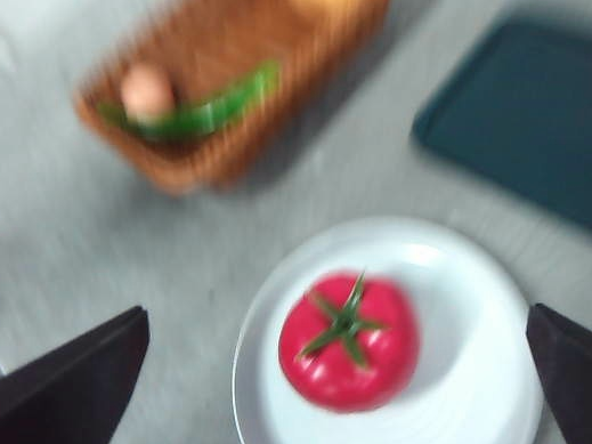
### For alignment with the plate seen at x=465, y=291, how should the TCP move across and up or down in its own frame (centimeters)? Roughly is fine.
right: 8 centimeters and down: 10 centimeters

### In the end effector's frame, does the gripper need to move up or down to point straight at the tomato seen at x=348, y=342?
down

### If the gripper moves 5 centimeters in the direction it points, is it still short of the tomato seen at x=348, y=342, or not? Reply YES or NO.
YES

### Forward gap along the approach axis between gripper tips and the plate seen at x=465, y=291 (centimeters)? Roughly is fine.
around 17 centimeters

